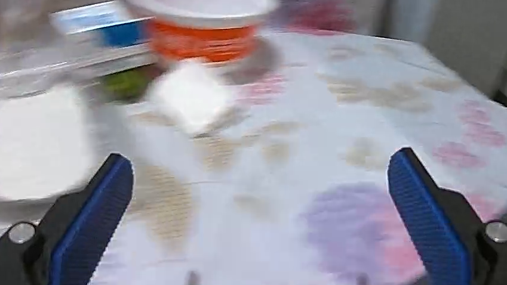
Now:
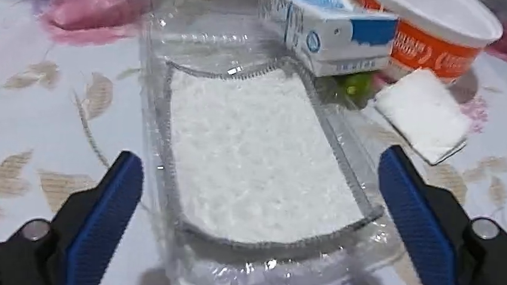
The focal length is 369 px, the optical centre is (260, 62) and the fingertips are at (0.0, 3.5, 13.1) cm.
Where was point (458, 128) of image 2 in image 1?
[219, 104]
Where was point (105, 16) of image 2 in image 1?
out of view
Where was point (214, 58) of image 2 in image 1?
[23, 85]
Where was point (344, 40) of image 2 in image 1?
[91, 49]
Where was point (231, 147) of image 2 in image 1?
[19, 145]
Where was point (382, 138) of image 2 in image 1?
[150, 121]
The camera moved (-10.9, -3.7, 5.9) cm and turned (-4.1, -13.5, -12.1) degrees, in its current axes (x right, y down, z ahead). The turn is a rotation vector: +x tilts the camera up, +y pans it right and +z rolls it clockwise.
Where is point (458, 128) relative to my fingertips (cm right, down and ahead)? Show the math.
Match in image 1: (219, 104)
Lens distortion: too large to triangulate
Depth by eye ≈ 23.8 cm
Right of the camera ≈ 14.4 cm
Down from the camera ≈ 4.8 cm
Offset = (right, down, depth) - fingertips = (14.4, 4.8, 23.8) - (0.0, 3.5, 13.1) = (14.4, 1.3, 10.7) cm
Would the fingertips close on that exact spot? no
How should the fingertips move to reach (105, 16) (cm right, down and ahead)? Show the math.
Match in image 1: out of view, so can't triangulate
Depth by eye ≈ 31.9 cm
Right of the camera ≈ -14.3 cm
Down from the camera ≈ -4.3 cm
Offset = (right, down, depth) - fingertips = (-14.3, -4.3, 31.9) - (0.0, 3.5, 13.1) = (-14.3, -7.8, 18.8) cm
Would the fingertips close on that exact spot? no
